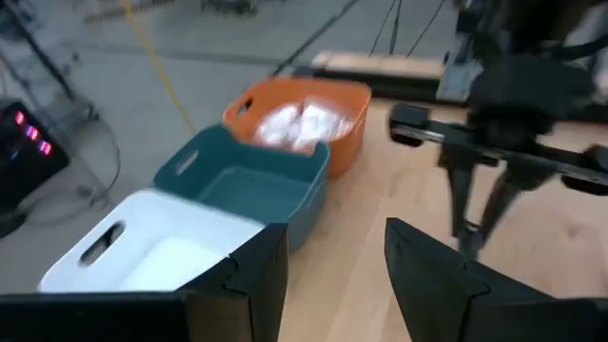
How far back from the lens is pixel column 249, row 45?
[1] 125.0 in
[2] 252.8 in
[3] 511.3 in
[1] 125.0 in
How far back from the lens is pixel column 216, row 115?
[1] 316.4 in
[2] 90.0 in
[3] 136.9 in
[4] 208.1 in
[2] 90.0 in
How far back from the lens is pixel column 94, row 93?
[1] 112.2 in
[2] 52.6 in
[1] 112.2 in
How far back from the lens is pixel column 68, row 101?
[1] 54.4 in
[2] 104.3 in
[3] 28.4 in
[2] 104.3 in
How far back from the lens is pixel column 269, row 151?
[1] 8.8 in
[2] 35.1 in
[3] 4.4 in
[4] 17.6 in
[4] 17.6 in
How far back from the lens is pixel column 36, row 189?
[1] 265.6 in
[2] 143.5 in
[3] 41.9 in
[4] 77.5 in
[4] 77.5 in
